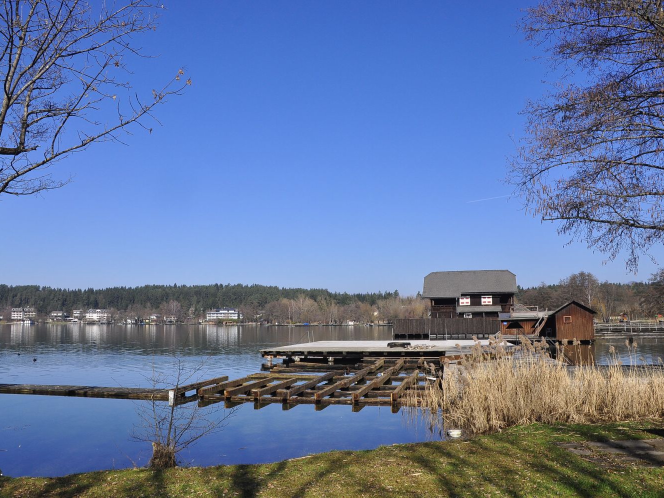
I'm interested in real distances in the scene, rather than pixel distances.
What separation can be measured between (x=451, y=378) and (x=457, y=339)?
31.7 m

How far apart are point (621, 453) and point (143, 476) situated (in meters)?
5.62

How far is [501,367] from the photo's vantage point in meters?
9.68

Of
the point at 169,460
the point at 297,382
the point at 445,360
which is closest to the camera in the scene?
the point at 169,460

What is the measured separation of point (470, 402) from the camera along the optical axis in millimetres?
9851

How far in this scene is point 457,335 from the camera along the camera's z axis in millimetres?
46340

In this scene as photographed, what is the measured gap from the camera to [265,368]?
26.6 metres

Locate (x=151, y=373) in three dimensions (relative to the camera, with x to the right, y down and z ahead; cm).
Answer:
(-901, 619, 2539)

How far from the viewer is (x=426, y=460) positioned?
239 inches

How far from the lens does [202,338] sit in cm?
6780

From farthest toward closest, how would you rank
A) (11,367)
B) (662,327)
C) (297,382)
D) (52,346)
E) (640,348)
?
(662,327) > (52,346) > (640,348) > (11,367) > (297,382)

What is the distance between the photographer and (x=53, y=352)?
43320 mm

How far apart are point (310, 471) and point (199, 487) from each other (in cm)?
125

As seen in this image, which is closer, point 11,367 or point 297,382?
point 297,382

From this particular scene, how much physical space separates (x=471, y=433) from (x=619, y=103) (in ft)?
20.4

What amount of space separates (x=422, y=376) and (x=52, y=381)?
1667cm

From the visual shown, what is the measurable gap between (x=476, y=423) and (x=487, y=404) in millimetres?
421

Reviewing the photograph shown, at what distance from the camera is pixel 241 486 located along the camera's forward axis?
5382mm

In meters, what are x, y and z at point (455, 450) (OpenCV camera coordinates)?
(1.59, 2.60, 6.57)

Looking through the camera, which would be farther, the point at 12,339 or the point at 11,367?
the point at 12,339

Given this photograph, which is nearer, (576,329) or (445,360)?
(445,360)

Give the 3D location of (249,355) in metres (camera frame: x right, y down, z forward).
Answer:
(-6.11, 7.89, 37.61)

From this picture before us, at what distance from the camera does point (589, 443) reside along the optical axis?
6615mm
